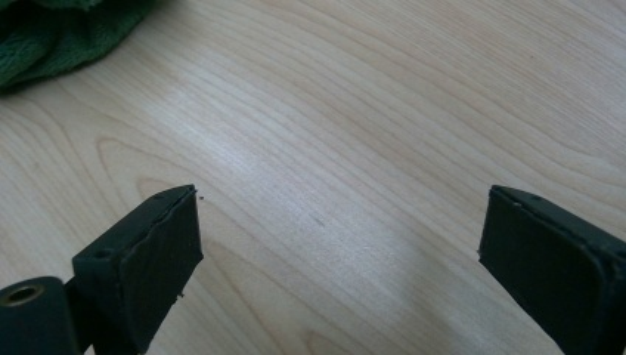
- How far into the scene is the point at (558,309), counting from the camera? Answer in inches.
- 2.6 inches.
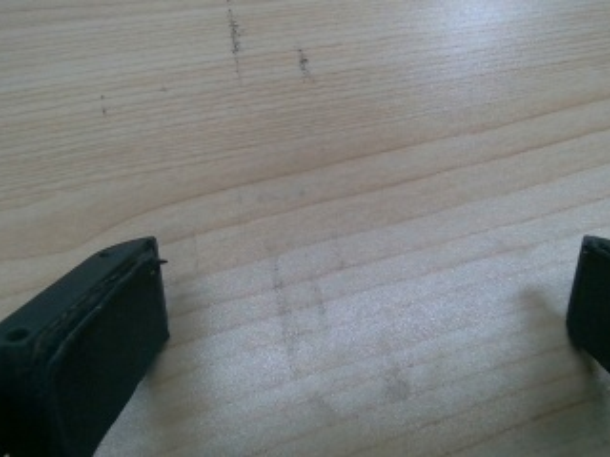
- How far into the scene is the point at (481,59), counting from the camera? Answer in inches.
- 5.2 inches.
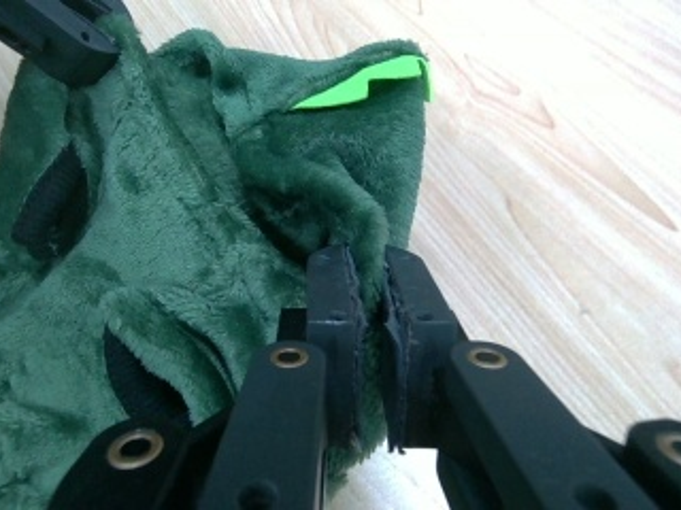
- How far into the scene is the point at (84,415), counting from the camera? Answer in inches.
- 5.0 inches.
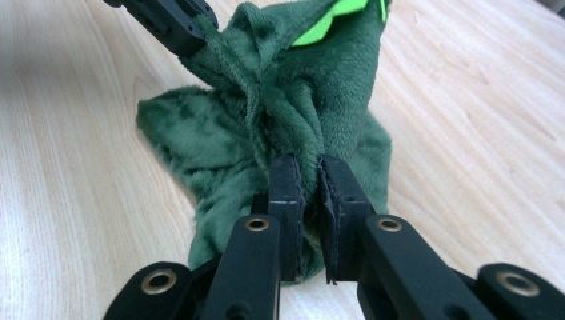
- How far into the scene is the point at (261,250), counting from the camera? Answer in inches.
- 2.4 inches.
